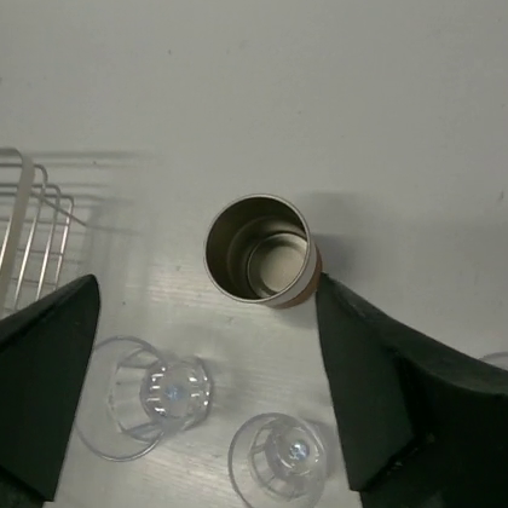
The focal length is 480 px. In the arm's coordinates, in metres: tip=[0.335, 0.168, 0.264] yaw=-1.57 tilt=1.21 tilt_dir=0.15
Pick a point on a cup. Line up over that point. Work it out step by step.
Cup: pixel (263, 257)
Where the gripper would land: (336, 343)
Offset right in the picture ≈ -0.056 m
Offset up in the picture ≈ 0.073 m
Picture right, in the arm's axes = (cos(yaw), sin(yaw)) = (cos(-1.57), sin(-1.57)) = (0.001, -1.000)
Picture up, in the arm's axes = (-sin(yaw), cos(yaw)) = (1.000, 0.001)
Move = offset right * picture right + offset up * picture up = -0.056 * (0.001, -1.000) + 0.073 * (1.000, 0.001) = (0.073, 0.056) m
Goal = tip + move = (0.335, 0.168) + (0.073, 0.056) = (0.408, 0.224) m
Length of the move = sqrt(0.073^2 + 0.056^2) = 0.092 m
Lined up before moving (within 0.02 m)? 0.092 >= 0.02, so no
